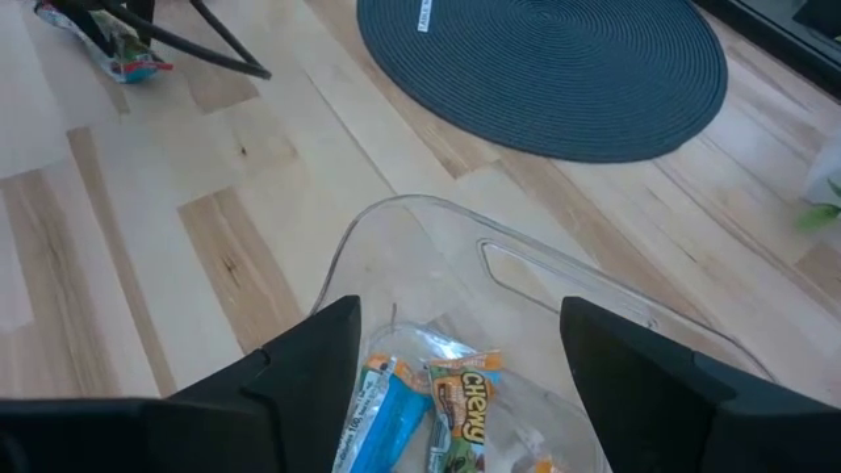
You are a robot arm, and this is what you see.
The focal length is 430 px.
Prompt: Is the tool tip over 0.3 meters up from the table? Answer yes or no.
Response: no

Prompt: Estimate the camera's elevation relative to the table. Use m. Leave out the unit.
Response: 0.249

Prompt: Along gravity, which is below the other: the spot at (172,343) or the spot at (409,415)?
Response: spot at (172,343)

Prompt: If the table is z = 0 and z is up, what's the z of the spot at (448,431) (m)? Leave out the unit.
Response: 0.023

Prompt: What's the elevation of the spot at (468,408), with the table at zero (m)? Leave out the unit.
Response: 0.029

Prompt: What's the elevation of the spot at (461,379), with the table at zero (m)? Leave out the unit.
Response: 0.029

